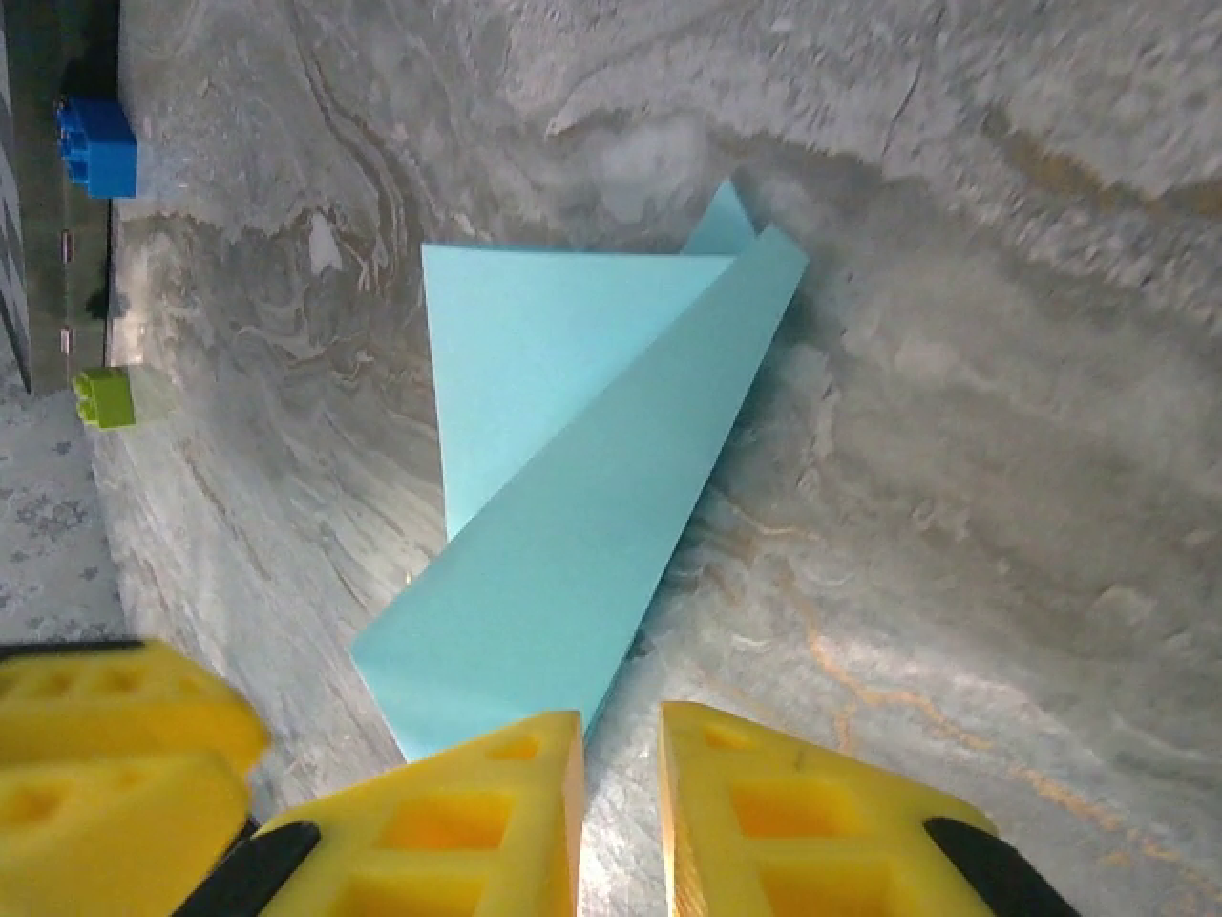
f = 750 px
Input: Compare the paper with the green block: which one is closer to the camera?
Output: the paper
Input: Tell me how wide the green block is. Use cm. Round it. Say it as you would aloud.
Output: three centimetres
